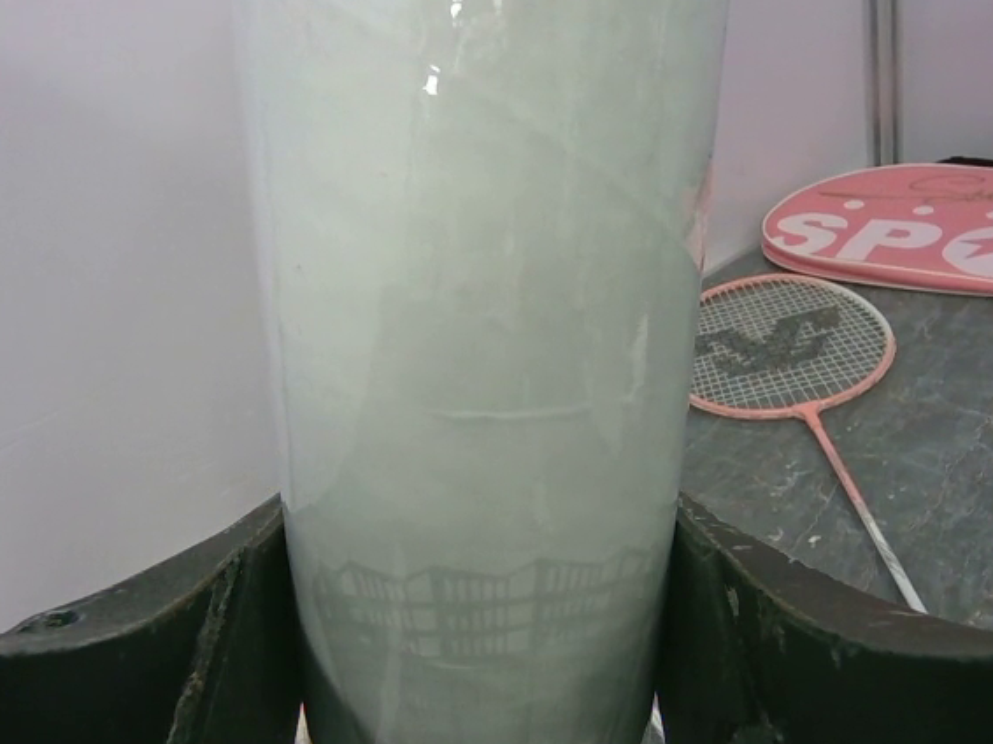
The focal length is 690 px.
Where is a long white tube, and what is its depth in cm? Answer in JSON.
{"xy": [483, 246], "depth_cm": 7.8}
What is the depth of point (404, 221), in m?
0.078
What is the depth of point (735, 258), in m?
0.823
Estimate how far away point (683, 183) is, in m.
0.085
